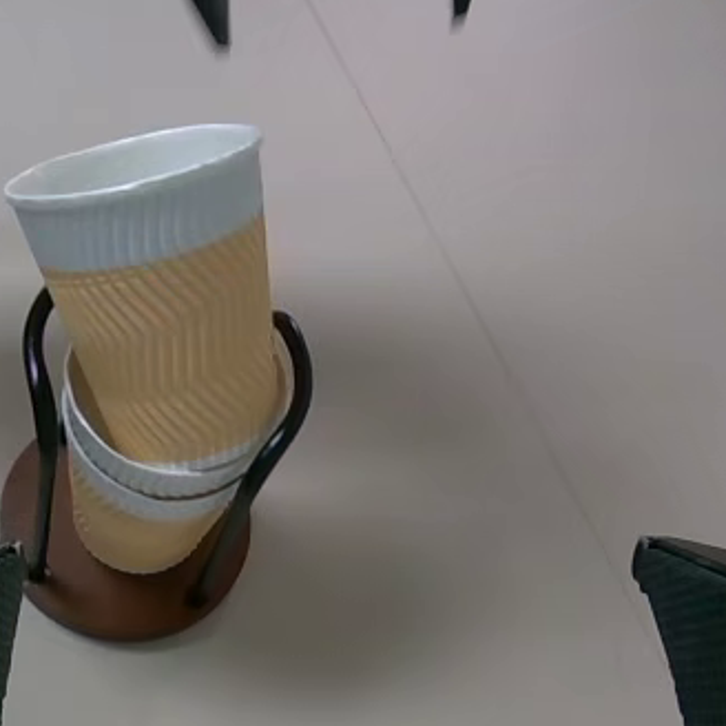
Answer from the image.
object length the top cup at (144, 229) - 0.091 m
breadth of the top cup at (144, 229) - 0.059 m
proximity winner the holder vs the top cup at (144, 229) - The top cup
